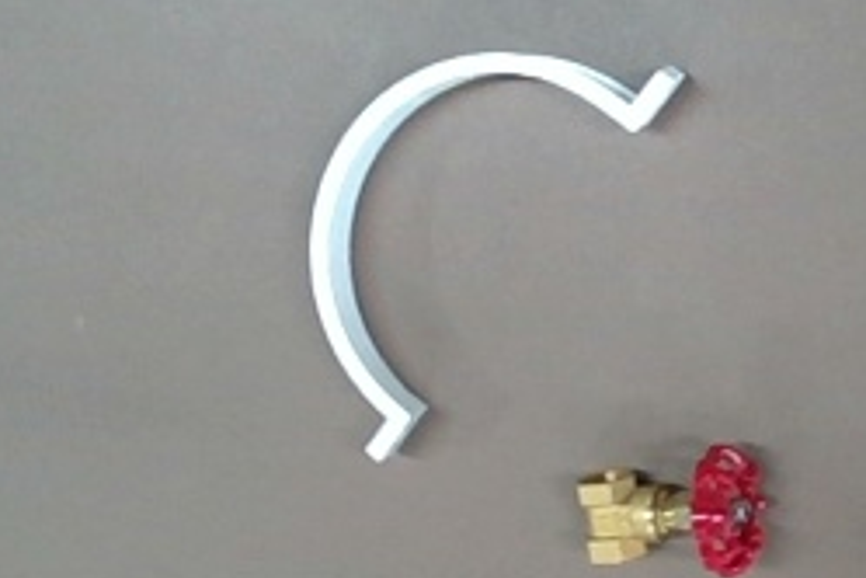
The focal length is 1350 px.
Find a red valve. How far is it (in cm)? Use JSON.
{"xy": [732, 503], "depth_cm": 52.5}
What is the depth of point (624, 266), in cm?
55.1
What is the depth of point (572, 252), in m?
0.55
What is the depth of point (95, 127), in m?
0.58
